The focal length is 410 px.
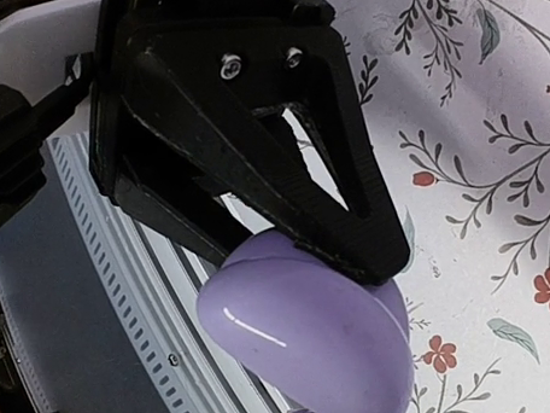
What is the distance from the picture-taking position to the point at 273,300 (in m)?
0.07

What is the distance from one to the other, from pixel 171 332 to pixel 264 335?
0.823 ft

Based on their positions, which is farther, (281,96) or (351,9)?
(351,9)

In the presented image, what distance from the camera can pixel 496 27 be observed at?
0.511ft

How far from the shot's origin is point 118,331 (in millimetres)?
345

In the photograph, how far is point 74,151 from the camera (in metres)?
0.37

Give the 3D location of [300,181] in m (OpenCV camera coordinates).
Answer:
(0.006, -0.005, 0.089)

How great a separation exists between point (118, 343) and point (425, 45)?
1.120ft

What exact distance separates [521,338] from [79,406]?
49.4 centimetres

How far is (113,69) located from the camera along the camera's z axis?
100 mm

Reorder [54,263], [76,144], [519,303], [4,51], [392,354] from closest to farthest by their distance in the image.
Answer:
[392,354]
[4,51]
[519,303]
[76,144]
[54,263]

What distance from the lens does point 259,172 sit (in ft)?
0.28

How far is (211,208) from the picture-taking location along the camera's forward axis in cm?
11.5

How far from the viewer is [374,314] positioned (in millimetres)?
66

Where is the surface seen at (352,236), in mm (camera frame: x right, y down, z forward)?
(17, 6, 89)

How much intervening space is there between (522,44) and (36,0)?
18.5cm

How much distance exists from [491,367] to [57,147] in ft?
1.41

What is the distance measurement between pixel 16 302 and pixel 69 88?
0.57 metres

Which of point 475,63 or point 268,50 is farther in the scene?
point 475,63

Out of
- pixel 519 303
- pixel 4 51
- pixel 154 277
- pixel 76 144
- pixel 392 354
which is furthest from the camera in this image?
pixel 76 144

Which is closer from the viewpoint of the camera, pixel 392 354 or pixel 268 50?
pixel 392 354

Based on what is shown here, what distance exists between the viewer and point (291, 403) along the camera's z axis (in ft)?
0.78

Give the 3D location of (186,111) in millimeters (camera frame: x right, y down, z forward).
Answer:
(-20, -21, 88)
